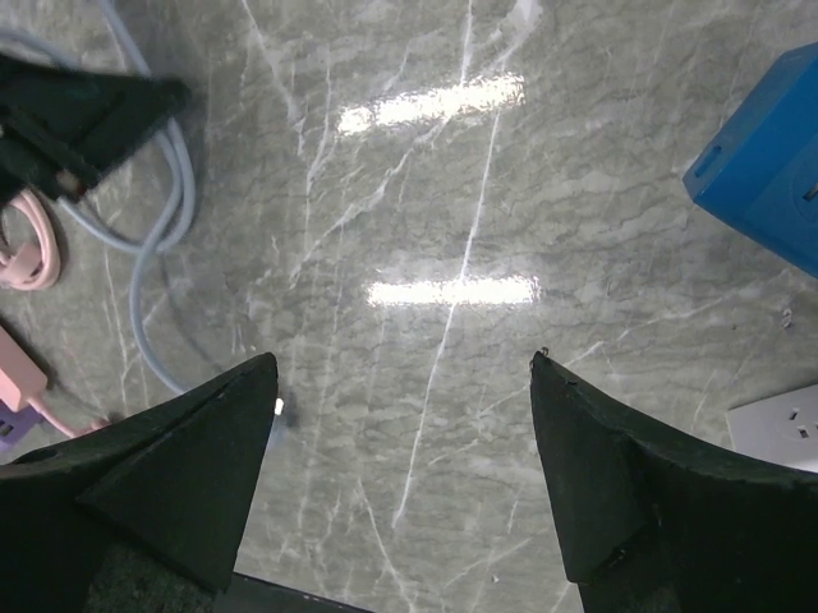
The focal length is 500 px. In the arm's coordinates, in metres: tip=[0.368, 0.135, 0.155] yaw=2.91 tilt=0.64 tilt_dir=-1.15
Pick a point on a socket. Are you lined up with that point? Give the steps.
Socket: pixel (773, 428)
Where the gripper would land, going straight down: (519, 248)
Gap right in the picture ≈ 0.135 m
Gap up in the picture ≈ -0.079 m
Picture right, in the arm's axes = (cos(yaw), sin(yaw)) = (cos(2.91), sin(2.91)) = (-0.973, 0.230)
Picture up, in the arm's axes = (-sin(yaw), cos(yaw)) = (-0.230, -0.973)
Move = gap right × picture right + gap up × picture up = 0.135 × (-0.973, 0.230) + (-0.079) × (-0.230, -0.973) = (-0.113, 0.108) m
New position = tip + move = (0.368, 0.135) + (-0.113, 0.108) = (0.255, 0.243) m
Length of the move = √((-0.113)² + 0.108²) = 0.156 m
Lined up (within 0.02 m)? 0.156 ≥ 0.02, so no
